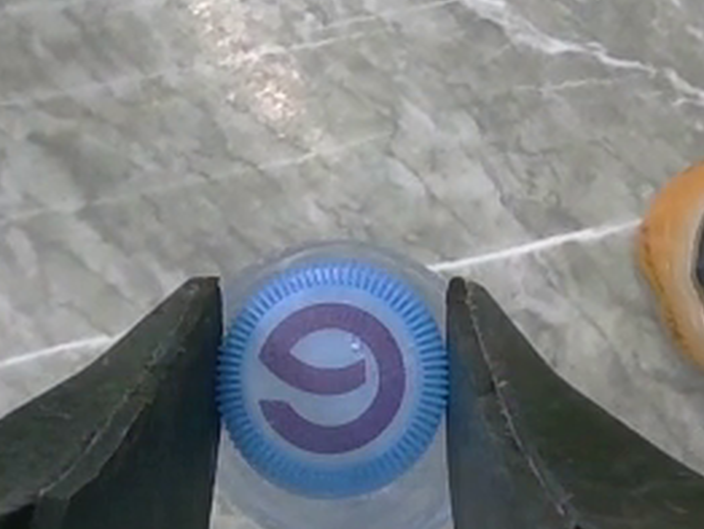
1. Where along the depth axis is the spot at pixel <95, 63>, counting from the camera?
32.0 cm
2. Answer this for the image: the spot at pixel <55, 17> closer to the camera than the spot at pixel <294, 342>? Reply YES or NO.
NO
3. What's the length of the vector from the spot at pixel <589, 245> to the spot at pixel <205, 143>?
12.0 cm
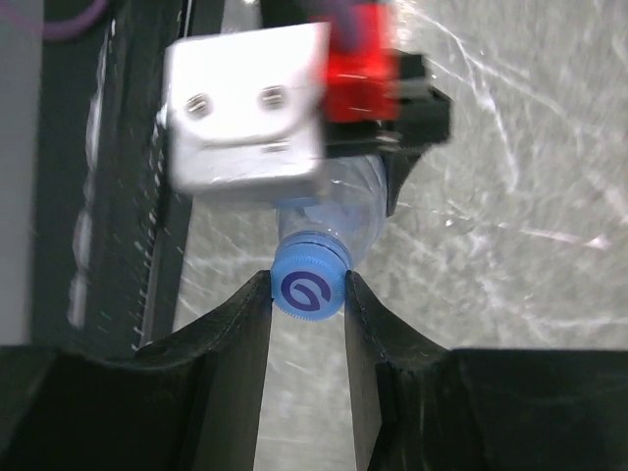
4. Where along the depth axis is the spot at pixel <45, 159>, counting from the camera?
36.5 cm
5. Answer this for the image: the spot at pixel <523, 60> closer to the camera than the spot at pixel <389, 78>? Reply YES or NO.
NO
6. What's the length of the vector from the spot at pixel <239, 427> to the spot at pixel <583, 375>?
7.7 cm
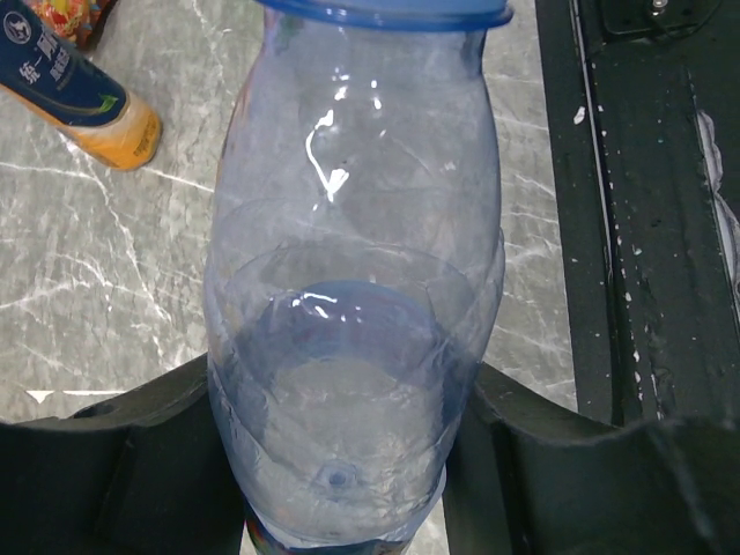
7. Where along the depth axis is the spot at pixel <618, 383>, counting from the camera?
29.0 cm
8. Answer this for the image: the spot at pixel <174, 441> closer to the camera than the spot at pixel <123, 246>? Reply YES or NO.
YES
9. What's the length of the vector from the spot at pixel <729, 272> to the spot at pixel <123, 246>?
45.7 cm
